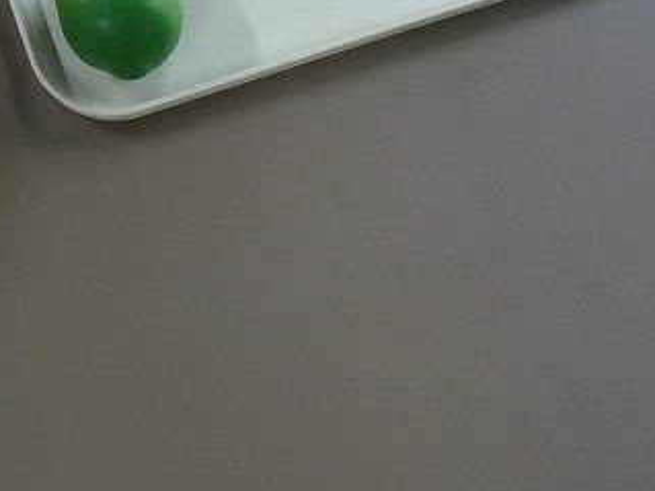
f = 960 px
**Point 387,387 — depth? Answer in centimeters. A rough figure will do.**
38

**distance camera point 317,206
Answer in centimeters. A rough figure will do.**
40

**How far off is point 446,479 from whoever took this picture? Answer in centimeters. A rough figure will do.**
38

**Guess how far point 185,276 is from the lens. Answer in centimeters. A rough figure will do.**
39

